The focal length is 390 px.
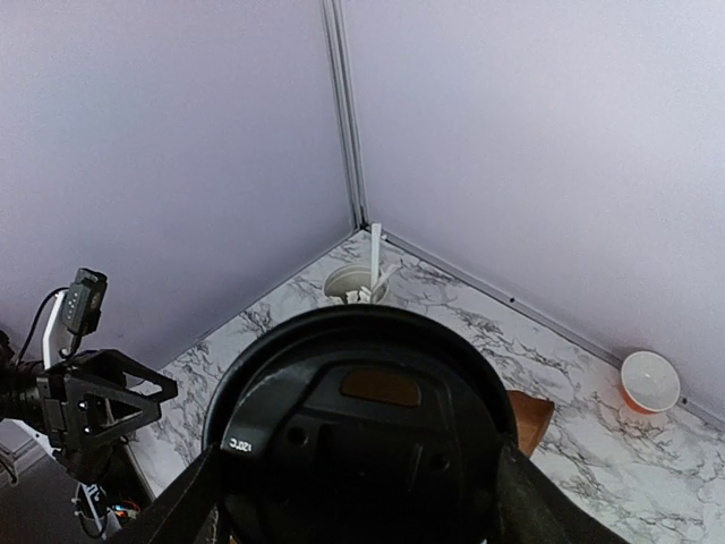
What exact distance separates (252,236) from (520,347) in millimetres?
577

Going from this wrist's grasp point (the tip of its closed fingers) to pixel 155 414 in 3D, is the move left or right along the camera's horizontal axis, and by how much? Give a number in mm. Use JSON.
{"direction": "left", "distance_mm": 154}

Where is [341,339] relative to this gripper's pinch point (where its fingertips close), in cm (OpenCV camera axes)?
(-0.4, -3.4, 0.4)

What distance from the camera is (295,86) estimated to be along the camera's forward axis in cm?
72.3

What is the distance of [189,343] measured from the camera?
2.603 ft

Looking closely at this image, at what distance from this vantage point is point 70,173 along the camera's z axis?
0.495m

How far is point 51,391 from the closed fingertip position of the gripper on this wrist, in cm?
27.6

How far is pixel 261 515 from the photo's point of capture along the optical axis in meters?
0.085

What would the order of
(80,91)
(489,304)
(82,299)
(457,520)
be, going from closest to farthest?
(457,520), (82,299), (80,91), (489,304)

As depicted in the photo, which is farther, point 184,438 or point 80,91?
point 184,438

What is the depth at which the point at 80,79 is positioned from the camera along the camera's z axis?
44.4cm

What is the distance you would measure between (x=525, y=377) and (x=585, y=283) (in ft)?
0.639

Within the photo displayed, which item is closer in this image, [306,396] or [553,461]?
[306,396]

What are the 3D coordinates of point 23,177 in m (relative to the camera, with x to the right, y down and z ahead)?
(-0.506, -0.140, 0.439)

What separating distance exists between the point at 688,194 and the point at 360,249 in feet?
2.248

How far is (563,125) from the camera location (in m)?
0.494

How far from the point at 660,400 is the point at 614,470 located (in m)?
0.147

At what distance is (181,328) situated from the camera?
76.5 centimetres

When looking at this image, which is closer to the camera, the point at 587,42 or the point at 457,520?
the point at 457,520

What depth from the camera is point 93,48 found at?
434 millimetres

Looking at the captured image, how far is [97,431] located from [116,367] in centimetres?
8.0

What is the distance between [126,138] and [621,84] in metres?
0.739

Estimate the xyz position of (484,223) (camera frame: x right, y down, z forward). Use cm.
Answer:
(25.1, -8.6, 71.9)

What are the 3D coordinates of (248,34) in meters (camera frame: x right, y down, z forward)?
(-0.189, -0.423, 0.604)

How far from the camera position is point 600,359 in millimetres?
599

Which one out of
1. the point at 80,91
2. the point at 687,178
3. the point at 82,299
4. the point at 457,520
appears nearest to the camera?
the point at 457,520

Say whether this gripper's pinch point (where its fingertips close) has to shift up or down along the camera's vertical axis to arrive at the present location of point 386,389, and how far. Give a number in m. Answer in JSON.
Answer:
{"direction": "up", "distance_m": 0.023}
